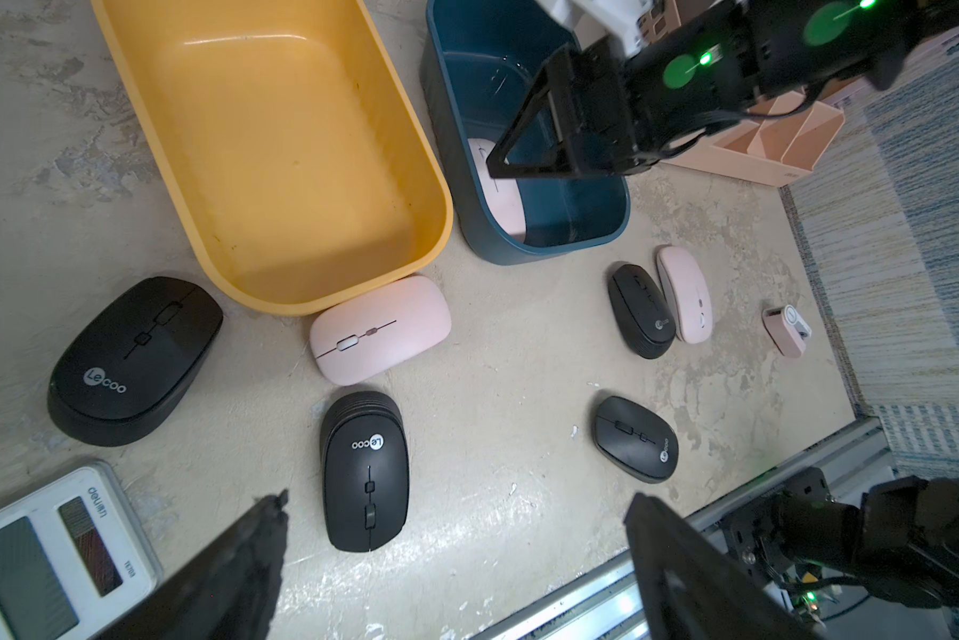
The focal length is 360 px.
Would the black mouse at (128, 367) be right of centre in a horizontally flipped copy of this image? -> yes
To get the black mouse out of the picture by the longest sideways route, do I slide it left or right? -> right
